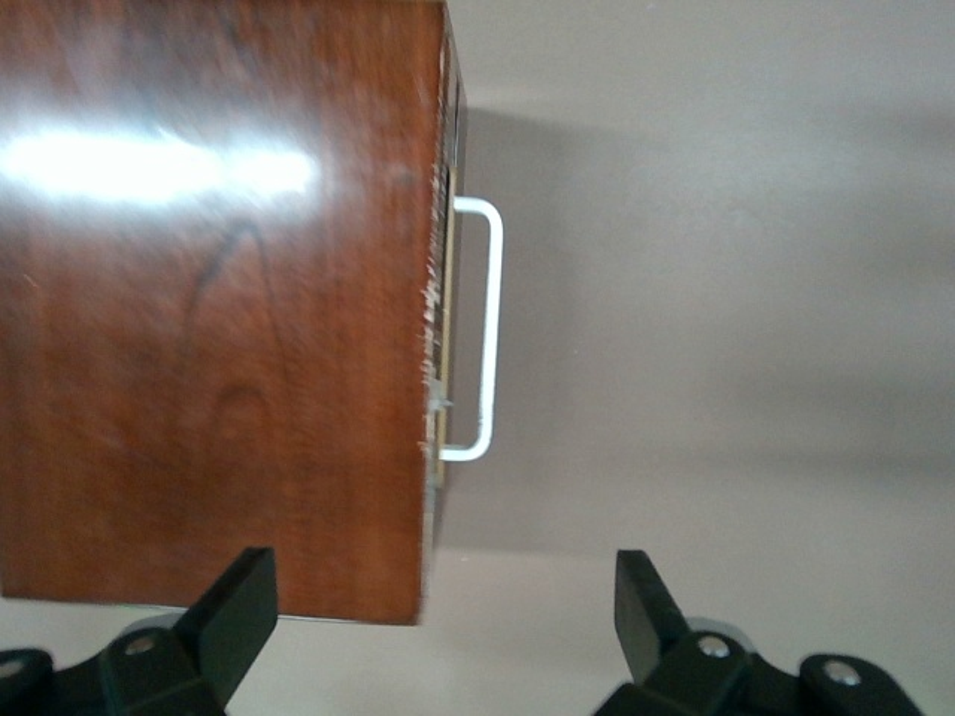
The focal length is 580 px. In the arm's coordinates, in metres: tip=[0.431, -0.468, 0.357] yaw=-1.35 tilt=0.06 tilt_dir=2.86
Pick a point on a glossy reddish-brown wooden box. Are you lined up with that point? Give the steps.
Glossy reddish-brown wooden box: at (211, 343)
Where the gripper would land: (476, 413)
Error right in the image ≈ -0.141 m
Error up in the image ≈ 0.054 m
Image right, in the arm's axes = (cos(yaw), sin(yaw)) = (cos(-1.35), sin(-1.35)) = (0.219, -0.976)
Image up, in the arm's axes = (-sin(yaw), cos(yaw)) = (0.976, 0.219)
Move = error right × image right + error up × image up = -0.141 × (0.219, -0.976) + 0.054 × (0.976, 0.219) = (0.022, 0.149) m
New position = tip + move = (0.431, -0.468) + (0.022, 0.149) = (0.453, -0.319) m
Length of the move = √(0.022² + 0.149²) = 0.151 m
Lined up (within 0.02 m)? 0.151 ≥ 0.02, so no
